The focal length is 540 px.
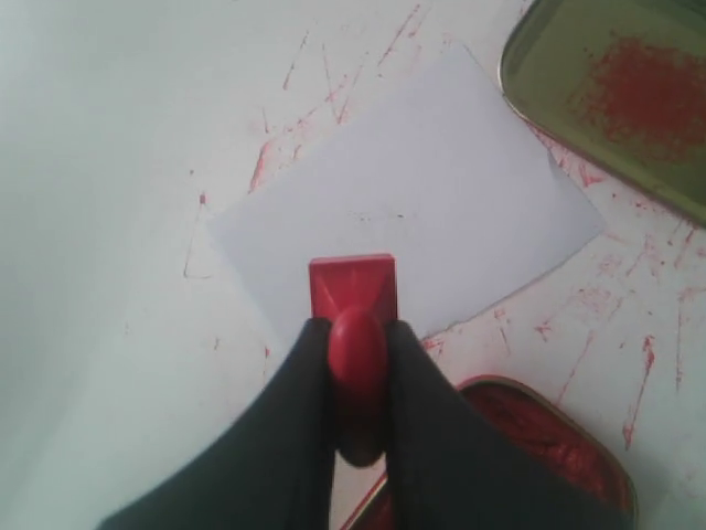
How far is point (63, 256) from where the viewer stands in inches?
10.76

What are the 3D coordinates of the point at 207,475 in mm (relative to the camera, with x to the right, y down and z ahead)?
(-18, 29, 68)

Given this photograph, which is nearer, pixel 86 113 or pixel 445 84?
pixel 445 84

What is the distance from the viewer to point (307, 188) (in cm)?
25.7

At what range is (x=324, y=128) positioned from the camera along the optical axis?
0.26m

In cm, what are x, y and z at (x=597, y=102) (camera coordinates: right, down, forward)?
(10.7, -6.1, 24.0)

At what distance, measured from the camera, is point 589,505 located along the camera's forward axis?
0.204ft

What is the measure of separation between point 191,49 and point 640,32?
0.21 meters

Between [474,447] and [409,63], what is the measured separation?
0.22 m

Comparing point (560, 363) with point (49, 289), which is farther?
point (49, 289)

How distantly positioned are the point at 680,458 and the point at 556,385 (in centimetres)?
5.3

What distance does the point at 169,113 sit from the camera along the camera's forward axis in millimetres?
275

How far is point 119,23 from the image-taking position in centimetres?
28.7

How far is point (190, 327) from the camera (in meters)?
0.26

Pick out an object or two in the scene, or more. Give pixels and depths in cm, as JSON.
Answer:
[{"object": "white paper", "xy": [442, 187], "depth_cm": 24.7}, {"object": "ink tin", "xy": [552, 430], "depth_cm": 21.8}, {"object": "red stamp", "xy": [353, 293], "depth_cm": 11.5}, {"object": "gold-lined lid", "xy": [617, 99], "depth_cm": 23.9}]

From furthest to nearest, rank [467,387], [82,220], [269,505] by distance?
[82,220] > [467,387] > [269,505]

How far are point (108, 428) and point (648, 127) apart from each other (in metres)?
0.28

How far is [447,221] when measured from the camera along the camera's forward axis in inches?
9.63
